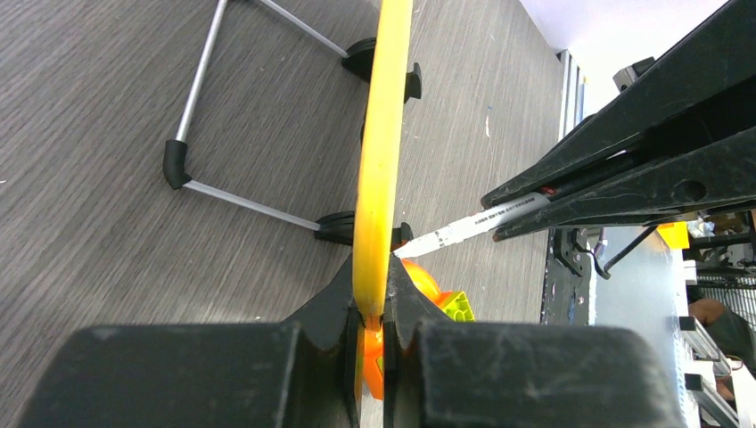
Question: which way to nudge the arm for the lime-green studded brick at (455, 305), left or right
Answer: right

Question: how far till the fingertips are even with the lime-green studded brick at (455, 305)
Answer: 5.6 cm

